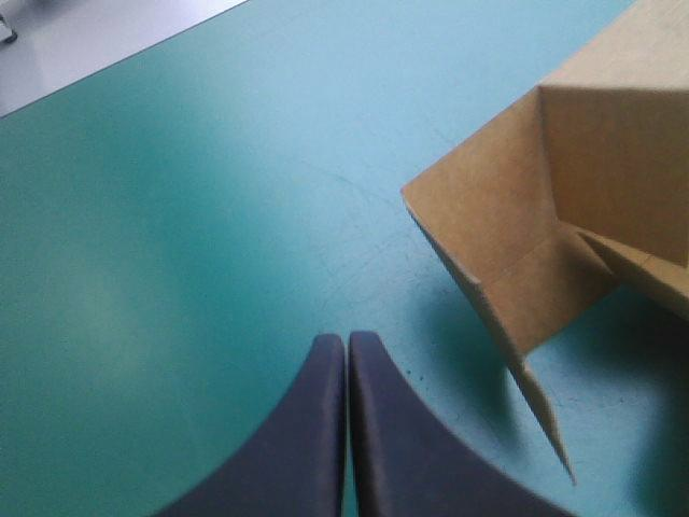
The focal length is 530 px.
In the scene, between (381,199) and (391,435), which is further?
(381,199)

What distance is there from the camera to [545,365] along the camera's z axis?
402 millimetres

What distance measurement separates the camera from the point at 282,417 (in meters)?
0.08

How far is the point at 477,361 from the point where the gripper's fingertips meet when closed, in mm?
315

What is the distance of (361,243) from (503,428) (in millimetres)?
180

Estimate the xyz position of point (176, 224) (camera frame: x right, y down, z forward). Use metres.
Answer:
(-0.151, -0.007, 0.490)

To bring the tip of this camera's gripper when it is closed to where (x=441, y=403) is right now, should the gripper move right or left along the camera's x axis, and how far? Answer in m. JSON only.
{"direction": "right", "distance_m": 0.075}

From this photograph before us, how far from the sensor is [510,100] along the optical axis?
1.623ft

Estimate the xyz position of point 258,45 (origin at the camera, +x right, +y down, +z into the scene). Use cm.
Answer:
(-8.5, -19.5, 56.0)

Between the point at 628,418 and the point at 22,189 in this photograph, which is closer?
the point at 628,418

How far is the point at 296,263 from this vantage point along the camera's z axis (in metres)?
0.46

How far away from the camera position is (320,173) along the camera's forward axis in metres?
0.49

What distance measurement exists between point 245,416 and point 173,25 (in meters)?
0.47

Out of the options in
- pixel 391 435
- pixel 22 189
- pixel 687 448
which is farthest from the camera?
pixel 22 189

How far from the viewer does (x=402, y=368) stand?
1.360ft

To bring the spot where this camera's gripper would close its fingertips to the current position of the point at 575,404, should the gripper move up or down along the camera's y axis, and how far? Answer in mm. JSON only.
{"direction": "down", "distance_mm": 94}

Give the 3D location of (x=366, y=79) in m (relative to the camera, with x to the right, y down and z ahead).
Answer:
(0.026, -0.151, 0.525)

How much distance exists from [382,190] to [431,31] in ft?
0.60

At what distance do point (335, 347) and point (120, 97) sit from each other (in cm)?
53.0

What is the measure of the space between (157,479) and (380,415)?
389 millimetres

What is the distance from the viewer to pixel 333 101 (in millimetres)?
520

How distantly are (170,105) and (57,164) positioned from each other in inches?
4.92

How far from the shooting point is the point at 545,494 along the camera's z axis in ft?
1.22

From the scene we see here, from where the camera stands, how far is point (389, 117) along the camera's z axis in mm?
505

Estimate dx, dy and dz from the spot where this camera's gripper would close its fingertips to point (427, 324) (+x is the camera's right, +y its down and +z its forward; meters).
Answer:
(0.068, 0.043, 0.305)

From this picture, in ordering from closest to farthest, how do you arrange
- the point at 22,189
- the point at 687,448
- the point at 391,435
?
the point at 391,435
the point at 687,448
the point at 22,189
